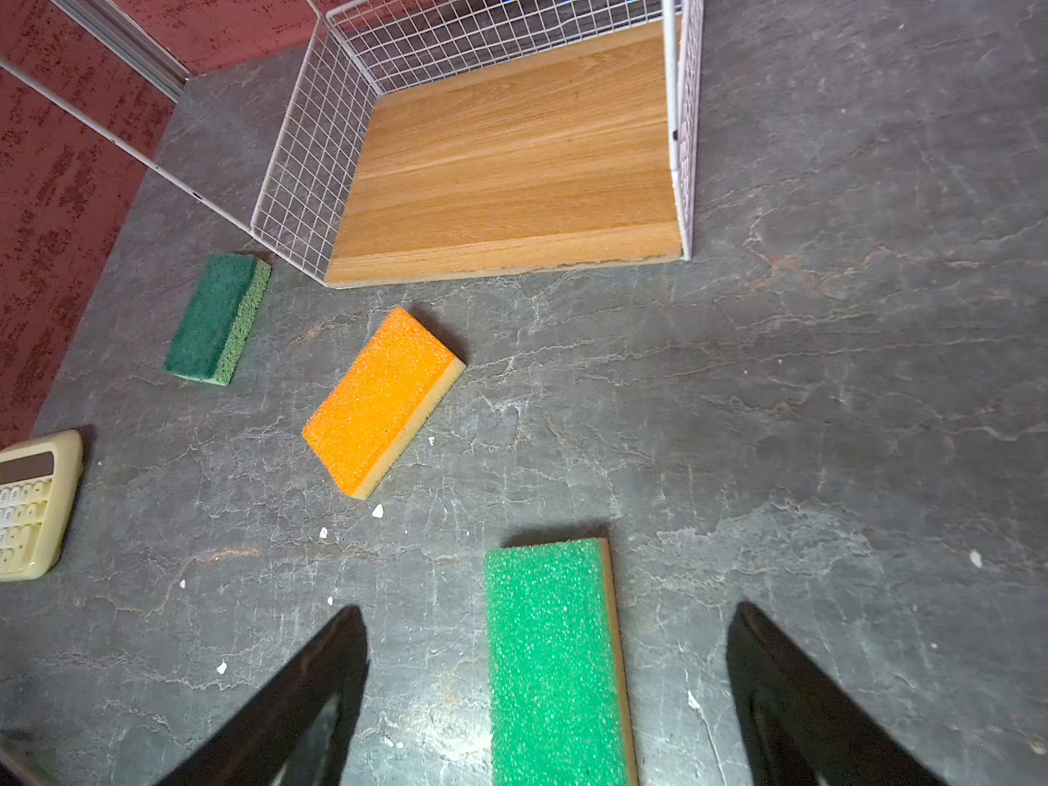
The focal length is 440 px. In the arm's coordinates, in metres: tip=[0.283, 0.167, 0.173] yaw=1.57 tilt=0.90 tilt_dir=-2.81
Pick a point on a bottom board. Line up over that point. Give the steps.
Bottom board: pixel (510, 156)
Spot straight below the gripper: (649, 590)
Error right in the image ≈ -0.075 m
Error up in the image ≈ 0.286 m
Image right, in the arm's axes = (cos(yaw), sin(yaw)) = (cos(1.57), sin(1.57)) = (0.001, 1.000)
Image up, in the arm's axes = (-sin(yaw), cos(yaw)) = (-1.000, 0.001)
Move = error right * image right + error up * image up = -0.075 * (0.001, 1.000) + 0.286 * (-1.000, 0.001) = (-0.286, -0.075) m
Target = tip + move = (0.283, 0.167) + (-0.286, -0.075) = (-0.003, 0.092) m
Length of the move = sqrt((-0.286)^2 + (-0.075)^2) = 0.296 m
Lined up already (within 0.02 m)? 0.296 >= 0.02, so no
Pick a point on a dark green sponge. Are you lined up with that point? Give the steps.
Dark green sponge: pixel (217, 318)
Spot straight below the gripper: (649, 590)
Error right in the image ≈ -0.364 m
Error up in the image ≈ 0.210 m
Image right, in the arm's axes = (cos(yaw), sin(yaw)) = (cos(1.57), sin(1.57)) = (0.001, 1.000)
Image up, in the arm's axes = (-sin(yaw), cos(yaw)) = (-1.000, 0.001)
Move = error right * image right + error up * image up = -0.364 * (0.001, 1.000) + 0.210 * (-1.000, 0.001) = (-0.210, -0.364) m
Target = tip + move = (0.283, 0.167) + (-0.210, -0.364) = (0.073, -0.197) m
Length of the move = sqrt((-0.210)^2 + (-0.364)^2) = 0.420 m
Lined up (within 0.02 m)? 0.420 >= 0.02, so no
